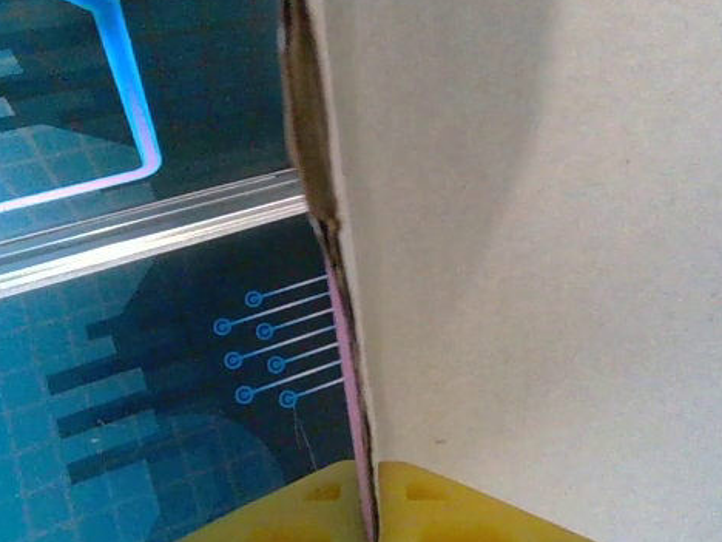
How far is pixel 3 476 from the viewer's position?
1.779ft

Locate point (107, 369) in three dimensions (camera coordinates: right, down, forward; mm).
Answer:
(-247, 96, 589)

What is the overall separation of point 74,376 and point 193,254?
166 mm

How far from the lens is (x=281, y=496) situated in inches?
3.11

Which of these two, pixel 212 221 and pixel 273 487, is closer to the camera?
pixel 273 487

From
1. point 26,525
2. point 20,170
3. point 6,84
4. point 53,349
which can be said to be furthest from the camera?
point 53,349

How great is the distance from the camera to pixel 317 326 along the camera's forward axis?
63.8cm

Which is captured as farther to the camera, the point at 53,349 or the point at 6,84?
the point at 53,349

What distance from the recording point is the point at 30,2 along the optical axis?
35.3 cm

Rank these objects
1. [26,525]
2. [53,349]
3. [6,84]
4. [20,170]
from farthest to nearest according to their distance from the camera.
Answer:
[53,349] > [26,525] > [20,170] > [6,84]

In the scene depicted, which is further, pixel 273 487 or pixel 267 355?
pixel 267 355

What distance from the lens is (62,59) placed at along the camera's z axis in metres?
0.40

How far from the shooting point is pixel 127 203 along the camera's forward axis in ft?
1.97

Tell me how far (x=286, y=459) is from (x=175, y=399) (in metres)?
0.12

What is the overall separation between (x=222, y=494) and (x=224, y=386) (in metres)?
0.10

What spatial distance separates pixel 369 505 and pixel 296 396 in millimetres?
552

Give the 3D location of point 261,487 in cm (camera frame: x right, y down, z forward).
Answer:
(-9.5, 20.6, 57.6)

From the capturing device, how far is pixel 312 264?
662 mm

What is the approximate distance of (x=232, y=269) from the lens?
2.114 feet

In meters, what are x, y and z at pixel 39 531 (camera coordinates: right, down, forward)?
(-0.284, 0.230, 0.532)

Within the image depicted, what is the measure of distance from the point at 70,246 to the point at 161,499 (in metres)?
0.26

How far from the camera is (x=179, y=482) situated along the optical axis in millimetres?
565

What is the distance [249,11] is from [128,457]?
1.338 feet
